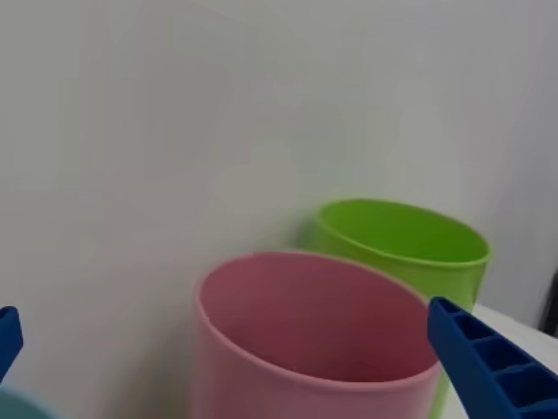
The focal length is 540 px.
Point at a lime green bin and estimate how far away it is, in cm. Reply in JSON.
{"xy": [432, 271], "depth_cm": 43.9}
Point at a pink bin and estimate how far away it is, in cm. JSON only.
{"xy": [309, 411], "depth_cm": 27.6}
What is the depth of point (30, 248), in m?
0.358
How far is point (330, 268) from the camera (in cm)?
42.3
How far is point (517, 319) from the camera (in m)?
1.210
